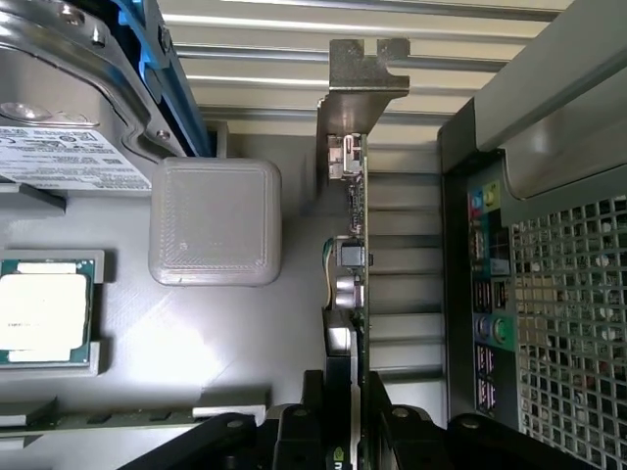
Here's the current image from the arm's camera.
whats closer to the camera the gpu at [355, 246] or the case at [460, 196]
The gpu
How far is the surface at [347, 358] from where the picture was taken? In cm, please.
12 centimeters
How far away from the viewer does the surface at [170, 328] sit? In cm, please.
21 centimeters
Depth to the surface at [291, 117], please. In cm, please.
24 centimeters
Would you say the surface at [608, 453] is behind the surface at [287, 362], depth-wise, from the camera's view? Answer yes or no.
No
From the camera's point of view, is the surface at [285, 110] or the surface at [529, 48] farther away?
The surface at [285, 110]
